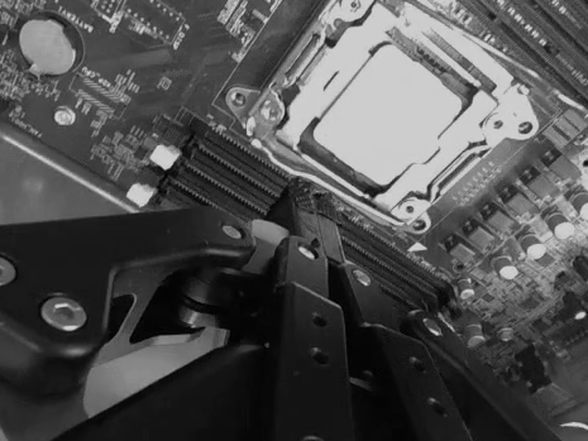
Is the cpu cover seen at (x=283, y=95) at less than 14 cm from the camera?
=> Nope
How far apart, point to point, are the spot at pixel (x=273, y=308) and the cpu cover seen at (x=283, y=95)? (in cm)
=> 10.9 cm
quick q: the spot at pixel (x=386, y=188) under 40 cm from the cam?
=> Yep
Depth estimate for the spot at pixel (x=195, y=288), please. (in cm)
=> 10.5 cm
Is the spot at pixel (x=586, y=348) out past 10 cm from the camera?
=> Yep
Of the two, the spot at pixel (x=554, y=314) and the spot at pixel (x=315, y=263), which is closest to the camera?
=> The spot at pixel (x=315, y=263)
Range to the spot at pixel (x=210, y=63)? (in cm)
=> 18.4 cm
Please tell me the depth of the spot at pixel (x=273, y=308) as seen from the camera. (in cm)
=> 9.5 cm
